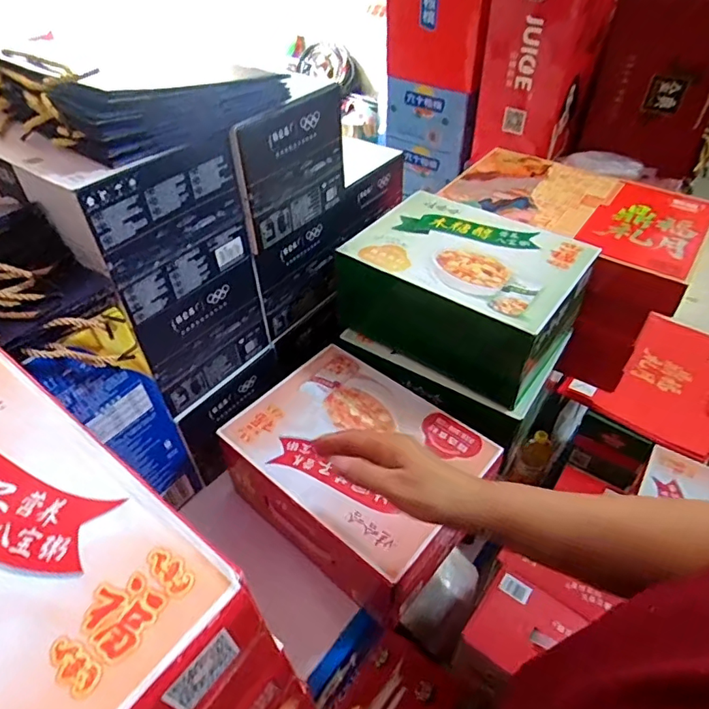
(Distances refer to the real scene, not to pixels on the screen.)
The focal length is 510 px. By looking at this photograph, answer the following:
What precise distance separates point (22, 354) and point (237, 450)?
0.246 metres

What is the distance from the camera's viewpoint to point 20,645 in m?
0.217

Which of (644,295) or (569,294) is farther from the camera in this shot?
(644,295)

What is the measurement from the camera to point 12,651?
0.708 ft

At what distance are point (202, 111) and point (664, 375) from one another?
116.5 cm

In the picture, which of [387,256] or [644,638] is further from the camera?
[387,256]

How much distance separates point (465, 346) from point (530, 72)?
2.106 feet

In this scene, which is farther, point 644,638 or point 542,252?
point 542,252

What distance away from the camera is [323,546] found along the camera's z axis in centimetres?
56.0

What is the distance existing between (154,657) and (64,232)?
391 mm

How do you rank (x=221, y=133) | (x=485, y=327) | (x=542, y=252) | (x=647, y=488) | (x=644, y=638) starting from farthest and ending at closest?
(x=647, y=488) > (x=542, y=252) > (x=485, y=327) > (x=221, y=133) > (x=644, y=638)

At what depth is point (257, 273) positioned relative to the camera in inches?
24.12

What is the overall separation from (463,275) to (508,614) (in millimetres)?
499

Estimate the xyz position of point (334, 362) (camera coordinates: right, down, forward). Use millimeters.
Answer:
(-27, 10, 689)

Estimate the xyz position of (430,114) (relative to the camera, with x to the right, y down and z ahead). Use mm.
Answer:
(173, -545, 1163)

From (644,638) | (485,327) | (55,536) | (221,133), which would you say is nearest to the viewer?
(55,536)

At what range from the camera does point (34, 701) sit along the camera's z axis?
203 millimetres

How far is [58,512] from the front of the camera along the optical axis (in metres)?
0.260

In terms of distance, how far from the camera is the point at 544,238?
2.173 ft

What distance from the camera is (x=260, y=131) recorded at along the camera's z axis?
516mm

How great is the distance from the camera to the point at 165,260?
49.9cm

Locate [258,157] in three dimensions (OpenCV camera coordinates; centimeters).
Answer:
(-9.9, -20.5, 53.0)

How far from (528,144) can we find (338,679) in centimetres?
98.9
